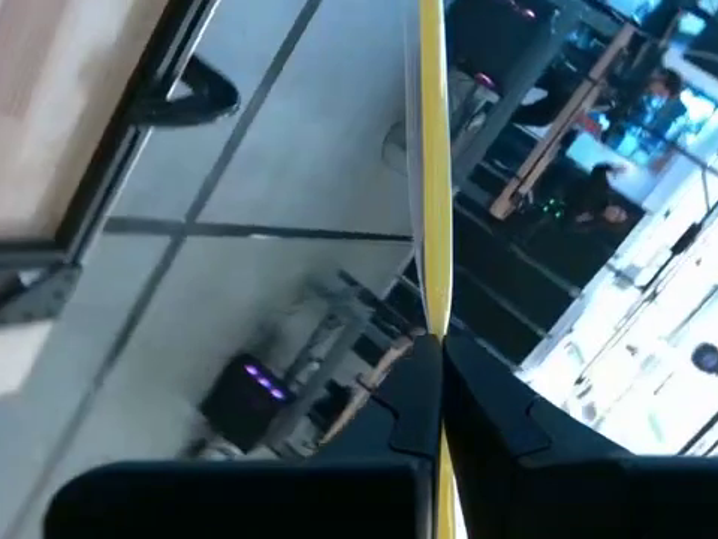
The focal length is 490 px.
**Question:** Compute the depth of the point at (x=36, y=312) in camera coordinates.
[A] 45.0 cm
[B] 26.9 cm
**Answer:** A

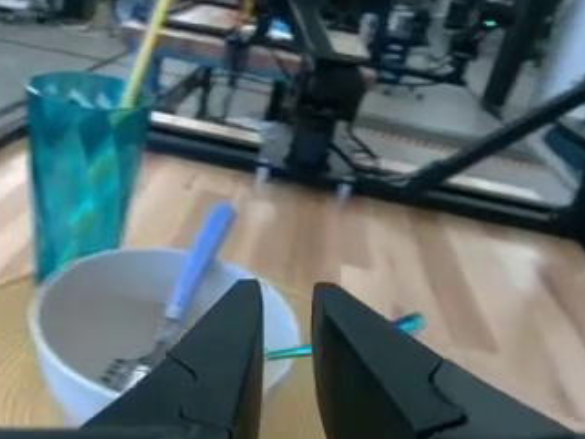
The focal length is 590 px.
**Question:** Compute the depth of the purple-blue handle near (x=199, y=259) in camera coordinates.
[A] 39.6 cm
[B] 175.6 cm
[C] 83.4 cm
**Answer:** A

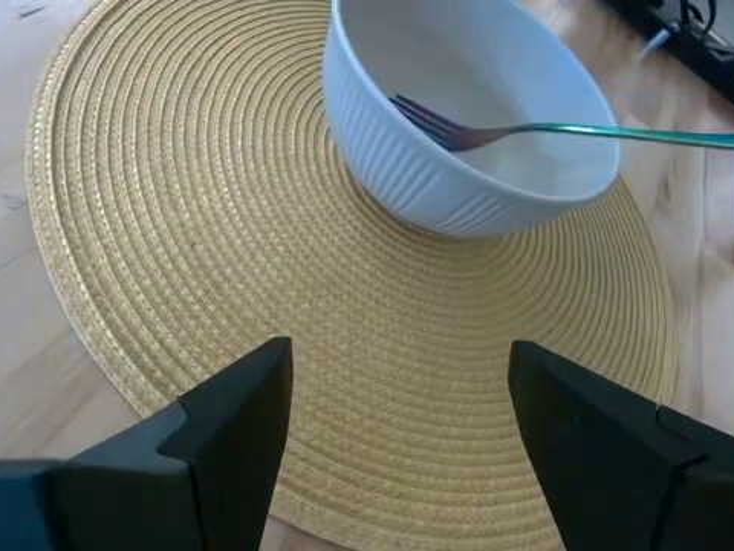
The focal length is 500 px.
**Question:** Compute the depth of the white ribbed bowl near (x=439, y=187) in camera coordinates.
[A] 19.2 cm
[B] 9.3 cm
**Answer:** A

